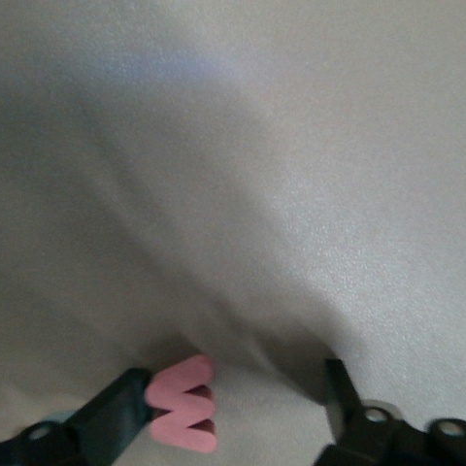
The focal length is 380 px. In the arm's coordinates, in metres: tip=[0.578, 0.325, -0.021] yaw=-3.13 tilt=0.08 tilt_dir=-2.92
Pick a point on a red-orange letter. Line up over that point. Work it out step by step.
Red-orange letter: pixel (183, 405)
Spot straight below the gripper: (235, 371)
Offset right in the image ≈ -0.020 m
Offset up in the image ≈ -0.002 m
Image right, in the arm's axes = (cos(yaw), sin(yaw)) = (cos(-3.13), sin(-3.13)) = (-1.000, -0.012)
Image up, in the arm's axes = (-sin(yaw), cos(yaw)) = (0.012, -1.000)
Move = offset right × image right + offset up × image up = -0.020 × (-1.000, -0.012) + (-0.002) × (0.012, -1.000) = (0.020, 0.002) m
Target = tip + move = (0.578, 0.325) + (0.020, 0.002) = (0.598, 0.327) m
Distance to move = √(0.020² + 0.002²) = 0.02010 m
Lined up before the move (within 0.02 m)? 0.02010 ≥ 0.02, so no
